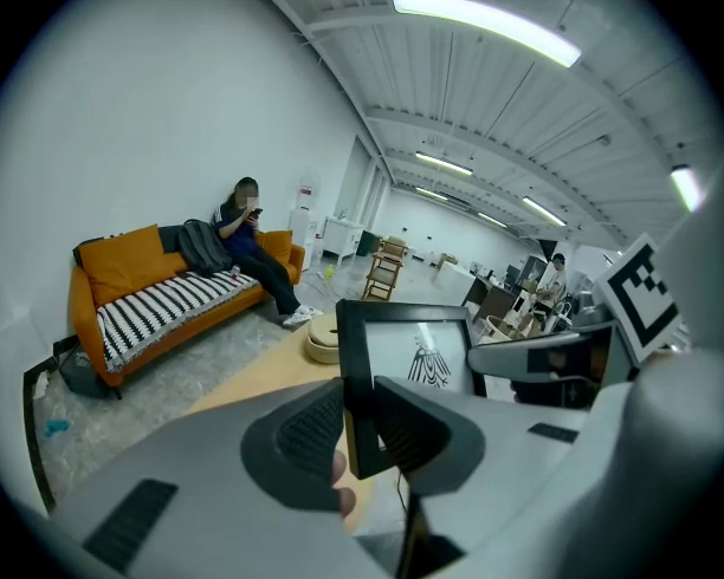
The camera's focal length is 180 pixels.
The camera is separated from the surface at (309, 188) by 2.04 metres.
From the lens, the surface at (465, 300) is about 3.14 metres away.
The z-distance from the camera to the surface at (347, 219) is 4.01 metres.
The surface at (209, 223) has a depth from the camera of 1.17 metres.
The difference in camera distance, the surface at (309, 371) minus the surface at (463, 370), is 0.43 metres.
distance from the surface at (465, 300) to the surface at (304, 242) is roughly 2.98 metres
The distance between the lens and the surface at (304, 242) is 2.24 metres.
